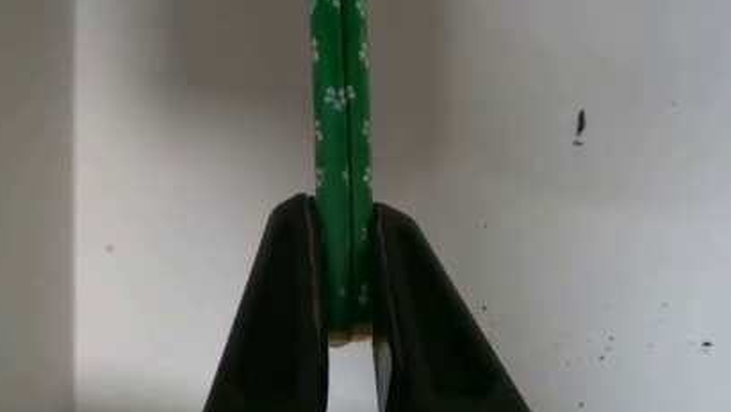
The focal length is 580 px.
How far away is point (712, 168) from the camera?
192mm

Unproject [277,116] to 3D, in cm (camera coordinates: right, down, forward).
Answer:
(-2.8, -2.8, 18.4)

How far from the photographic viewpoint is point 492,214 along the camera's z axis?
0.19 meters

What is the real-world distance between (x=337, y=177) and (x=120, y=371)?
129mm

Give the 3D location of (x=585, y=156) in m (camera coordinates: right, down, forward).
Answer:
(0.067, -0.015, 0.190)

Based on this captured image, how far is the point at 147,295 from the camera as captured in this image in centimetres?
19.3

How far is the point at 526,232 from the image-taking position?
0.19 m

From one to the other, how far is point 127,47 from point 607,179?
155 mm

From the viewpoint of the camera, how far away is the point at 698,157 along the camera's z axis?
0.629ft

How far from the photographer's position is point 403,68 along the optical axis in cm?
18.3

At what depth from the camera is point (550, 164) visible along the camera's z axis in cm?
19.1

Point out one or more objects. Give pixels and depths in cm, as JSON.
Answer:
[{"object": "green-ended chopsticks", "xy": [344, 111], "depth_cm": 12.7}]

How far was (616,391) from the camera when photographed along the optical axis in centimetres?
20.4

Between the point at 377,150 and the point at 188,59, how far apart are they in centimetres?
6.5

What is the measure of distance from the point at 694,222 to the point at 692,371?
0.167 ft
